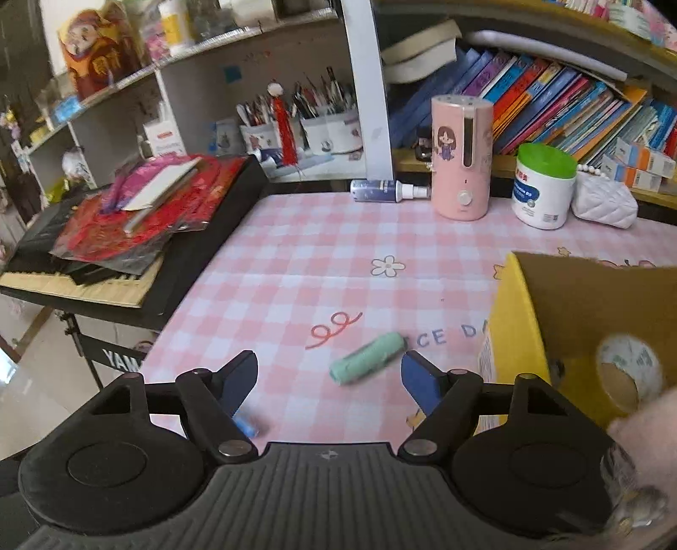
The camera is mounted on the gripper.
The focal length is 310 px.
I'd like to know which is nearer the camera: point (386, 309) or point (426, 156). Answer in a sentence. Point (386, 309) is closer.
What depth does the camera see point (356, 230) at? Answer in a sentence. That's 429 millimetres.
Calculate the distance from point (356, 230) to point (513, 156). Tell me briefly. Roughly 331 millimetres in a straight line.
